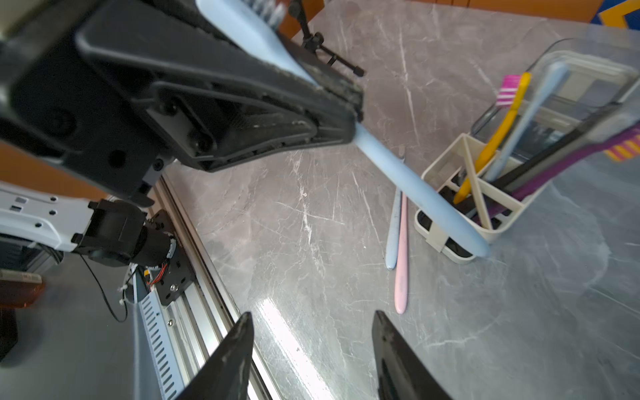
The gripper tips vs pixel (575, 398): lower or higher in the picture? higher
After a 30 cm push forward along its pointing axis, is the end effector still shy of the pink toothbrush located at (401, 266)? no
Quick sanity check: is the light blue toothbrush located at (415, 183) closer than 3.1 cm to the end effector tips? no
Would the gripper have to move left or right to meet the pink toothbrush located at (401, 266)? right
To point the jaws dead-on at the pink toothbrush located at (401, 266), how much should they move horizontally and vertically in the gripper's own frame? right by 11.4 cm, then down by 12.1 cm
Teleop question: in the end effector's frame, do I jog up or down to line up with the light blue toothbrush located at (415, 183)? up
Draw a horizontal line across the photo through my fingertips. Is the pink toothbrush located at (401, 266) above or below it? above
